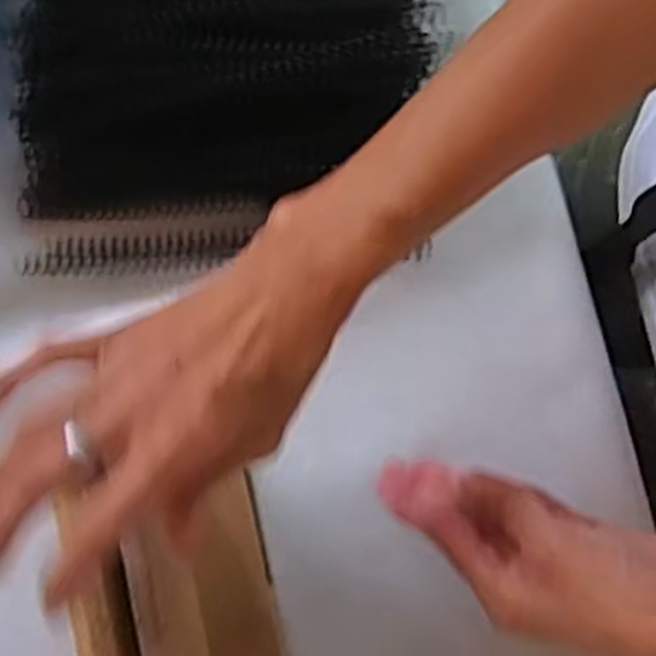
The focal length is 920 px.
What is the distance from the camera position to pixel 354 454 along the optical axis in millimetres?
499

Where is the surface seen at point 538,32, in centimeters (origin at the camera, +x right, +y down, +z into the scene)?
(8.2, -11.5, 35.0)

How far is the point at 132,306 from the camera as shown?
1.636 feet

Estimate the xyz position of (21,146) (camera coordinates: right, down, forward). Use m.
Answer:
(-0.169, -0.100, 0.483)

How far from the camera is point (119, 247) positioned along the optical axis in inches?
19.61

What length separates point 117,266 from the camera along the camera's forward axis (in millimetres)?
499

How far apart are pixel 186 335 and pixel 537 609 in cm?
18.6

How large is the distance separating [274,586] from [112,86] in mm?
270

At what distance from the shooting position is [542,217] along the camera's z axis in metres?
0.534

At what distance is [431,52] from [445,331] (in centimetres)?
15.1

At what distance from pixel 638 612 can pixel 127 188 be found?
1.010 feet

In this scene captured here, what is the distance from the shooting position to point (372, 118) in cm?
46.4

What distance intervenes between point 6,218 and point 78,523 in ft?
0.777

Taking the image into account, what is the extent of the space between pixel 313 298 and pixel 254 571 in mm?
198

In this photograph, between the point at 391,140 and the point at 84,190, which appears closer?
the point at 391,140

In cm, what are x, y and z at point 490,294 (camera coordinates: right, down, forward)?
(8.8, -2.1, 51.7)

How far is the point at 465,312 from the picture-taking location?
514 mm

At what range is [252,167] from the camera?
474 millimetres

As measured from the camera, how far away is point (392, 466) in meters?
0.485
